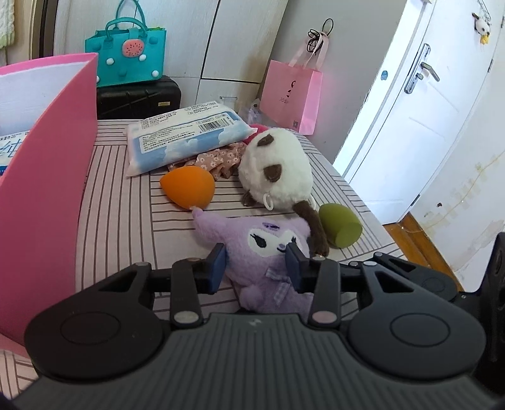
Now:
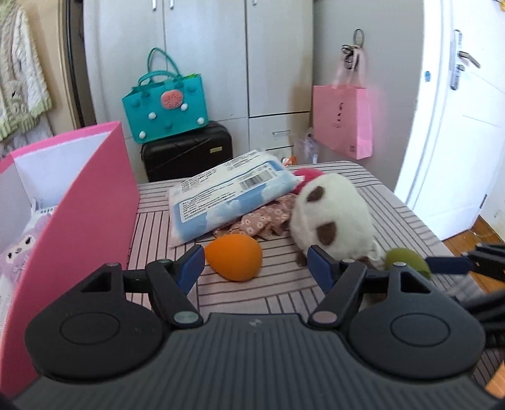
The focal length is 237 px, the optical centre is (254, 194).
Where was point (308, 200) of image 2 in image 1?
[259, 145]
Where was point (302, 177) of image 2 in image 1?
[255, 129]
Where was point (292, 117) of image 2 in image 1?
[242, 86]
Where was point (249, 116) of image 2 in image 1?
[201, 77]
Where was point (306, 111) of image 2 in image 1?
[257, 82]
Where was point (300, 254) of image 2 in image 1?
[246, 194]
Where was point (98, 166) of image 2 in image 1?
[78, 87]
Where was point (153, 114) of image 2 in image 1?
[111, 60]
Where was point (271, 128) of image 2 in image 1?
[219, 93]
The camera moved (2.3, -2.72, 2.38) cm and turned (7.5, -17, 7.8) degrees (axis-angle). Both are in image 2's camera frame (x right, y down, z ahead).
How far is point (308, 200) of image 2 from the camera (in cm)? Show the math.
In image 1: (259, 145)
Lens distortion: small
Without the rotation = (259, 145) rotated by (-7.5, 17, -7.8) degrees = (326, 170)
Parallax in y = 170 − 200 = -30 px
Pixels from centre = 170 − 194 = -24 px
Depth = (focal length × move down − pixels from centre × move ahead) / parallax = (237 × (-2.72) − (-24) × 2.38) / (-30) = (-644.64 − (-57.12)) / (-30) = -587.52 / (-30) = 19.6 cm
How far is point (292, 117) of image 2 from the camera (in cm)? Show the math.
In image 1: (242, 86)
Lens distortion: too large to triangulate
Estimated depth ≈ 116.6 cm
